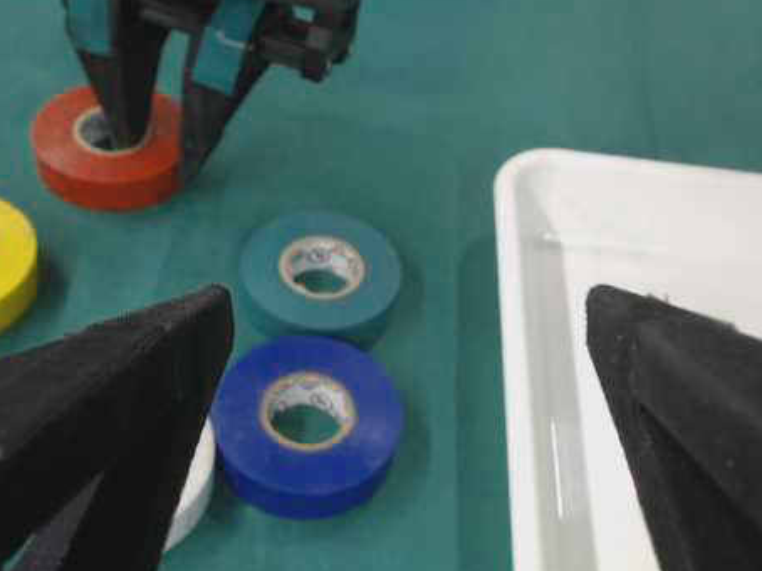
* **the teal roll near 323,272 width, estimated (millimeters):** 68
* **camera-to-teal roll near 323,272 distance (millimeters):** 487
